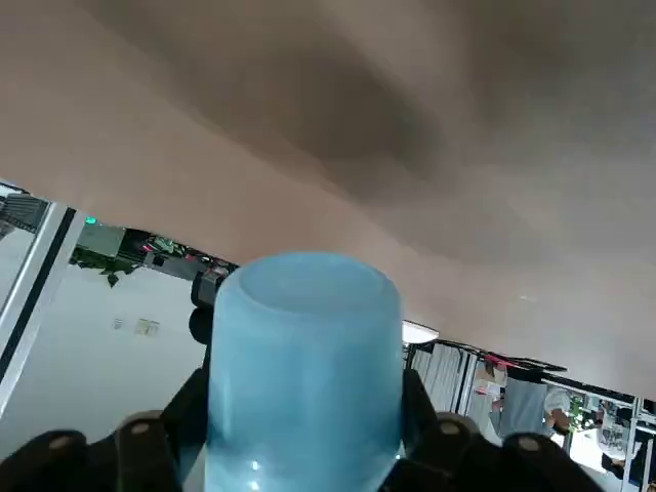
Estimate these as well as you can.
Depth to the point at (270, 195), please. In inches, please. 7.8
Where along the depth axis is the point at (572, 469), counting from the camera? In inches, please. 3.4
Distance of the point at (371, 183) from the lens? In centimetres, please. 14.4
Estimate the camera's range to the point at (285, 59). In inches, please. 3.5
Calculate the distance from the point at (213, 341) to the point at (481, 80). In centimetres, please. 9.5
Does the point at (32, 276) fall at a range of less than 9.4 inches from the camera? no
